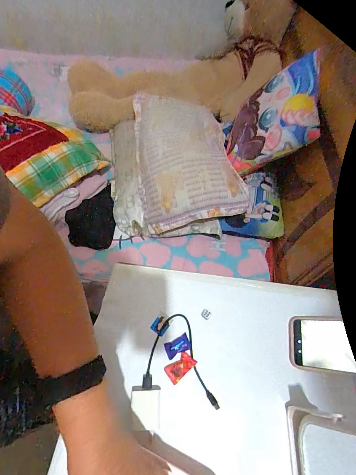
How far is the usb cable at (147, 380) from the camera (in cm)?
41.6
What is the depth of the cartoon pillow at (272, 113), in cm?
70.5
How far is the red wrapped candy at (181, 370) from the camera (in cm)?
40.1
